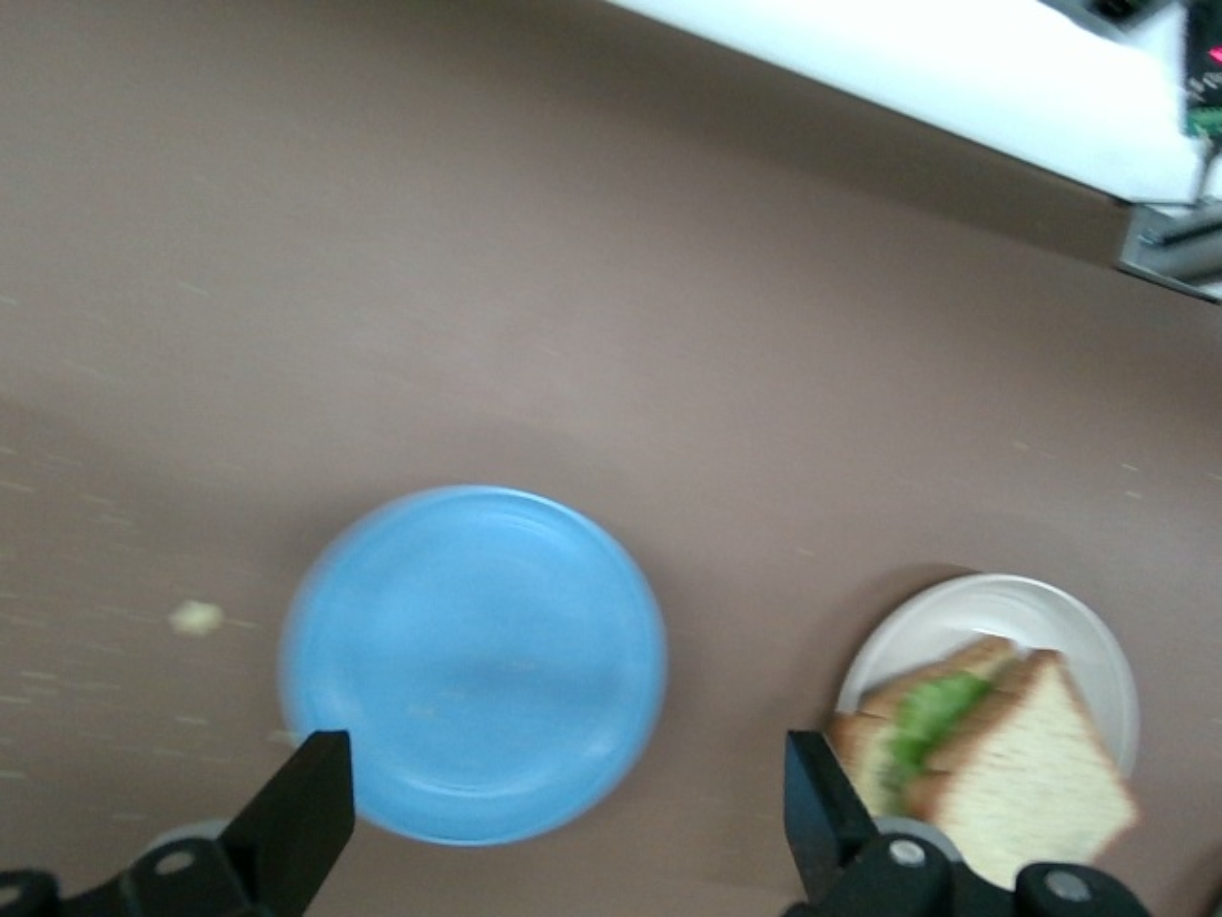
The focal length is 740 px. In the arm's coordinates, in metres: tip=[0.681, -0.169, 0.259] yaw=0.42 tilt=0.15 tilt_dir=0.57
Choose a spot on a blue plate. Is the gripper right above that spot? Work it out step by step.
Blue plate: at (472, 629)
Spot straight below the gripper: (534, 547)
Error right in the image: about -0.036 m
Error up in the image: about -0.046 m
Image right, in the arm's axes = (cos(yaw), sin(yaw)) = (cos(0.42), sin(0.42)) = (0.913, 0.408)
Image up, in the arm's axes = (-sin(yaw), cos(yaw)) = (-0.408, 0.913)
Move = error right * image right + error up * image up = -0.036 * (0.913, 0.408) + (-0.046) * (-0.408, 0.913) = (-0.014, -0.057) m
New position = tip + move = (0.681, -0.169) + (-0.014, -0.057) = (0.667, -0.226) m
Distance to move = sqrt((-0.014)^2 + (-0.057)^2) = 0.059 m
Lined up (within 0.02 m)? 0.059 >= 0.02, so no
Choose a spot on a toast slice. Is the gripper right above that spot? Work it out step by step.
Toast slice: at (1024, 788)
Spot straight below the gripper: (534, 547)
Error right in the image: about 0.280 m
Error up in the image: about -0.147 m
Image right, in the arm's axes = (cos(yaw), sin(yaw)) = (cos(0.42), sin(0.42)) = (0.913, 0.408)
Image up, in the arm's axes = (-sin(yaw), cos(yaw)) = (-0.408, 0.913)
Move = error right * image right + error up * image up = 0.280 * (0.913, 0.408) + (-0.147) * (-0.408, 0.913) = (0.316, -0.020) m
New position = tip + move = (0.681, -0.169) + (0.316, -0.020) = (0.997, -0.189) m
Distance to move = sqrt(0.316^2 + (-0.020)^2) = 0.317 m
Lined up (within 0.02 m)? 0.317 >= 0.02, so no
